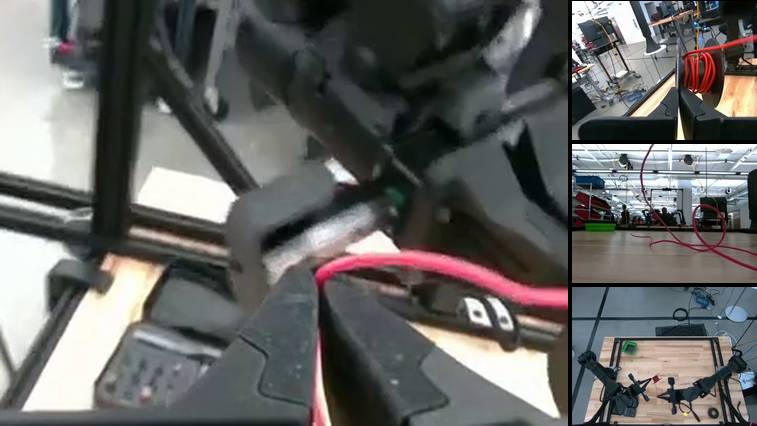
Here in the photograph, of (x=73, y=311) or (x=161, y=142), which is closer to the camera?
(x=73, y=311)

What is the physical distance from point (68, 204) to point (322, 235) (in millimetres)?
505

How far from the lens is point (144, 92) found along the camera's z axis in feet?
1.603

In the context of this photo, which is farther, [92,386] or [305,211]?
[92,386]

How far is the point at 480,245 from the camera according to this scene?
0.604ft

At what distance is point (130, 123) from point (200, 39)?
2.207 metres

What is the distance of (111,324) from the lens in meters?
0.515

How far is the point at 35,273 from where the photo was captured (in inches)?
60.98

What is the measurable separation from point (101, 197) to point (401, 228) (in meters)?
0.415

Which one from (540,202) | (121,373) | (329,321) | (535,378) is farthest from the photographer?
(535,378)

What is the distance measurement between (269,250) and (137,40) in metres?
0.347

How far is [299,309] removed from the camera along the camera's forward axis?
0.281 feet

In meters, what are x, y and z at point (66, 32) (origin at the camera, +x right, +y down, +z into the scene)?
(-0.949, -0.790, 2.376)

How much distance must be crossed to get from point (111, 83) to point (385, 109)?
353 millimetres

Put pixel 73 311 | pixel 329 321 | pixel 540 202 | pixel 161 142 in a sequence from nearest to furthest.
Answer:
pixel 329 321 < pixel 540 202 < pixel 73 311 < pixel 161 142

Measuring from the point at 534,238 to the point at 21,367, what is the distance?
426 millimetres

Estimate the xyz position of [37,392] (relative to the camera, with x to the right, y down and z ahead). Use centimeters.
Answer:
(-19.8, 14.4, 44.3)

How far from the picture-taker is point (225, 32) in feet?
7.692

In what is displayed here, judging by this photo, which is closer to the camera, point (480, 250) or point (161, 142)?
point (480, 250)

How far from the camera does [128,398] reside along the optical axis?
439 millimetres

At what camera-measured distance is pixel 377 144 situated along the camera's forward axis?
0.184 m

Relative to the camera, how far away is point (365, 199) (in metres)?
0.188

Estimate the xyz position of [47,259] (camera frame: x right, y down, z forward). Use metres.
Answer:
(-0.687, 0.135, 1.600)
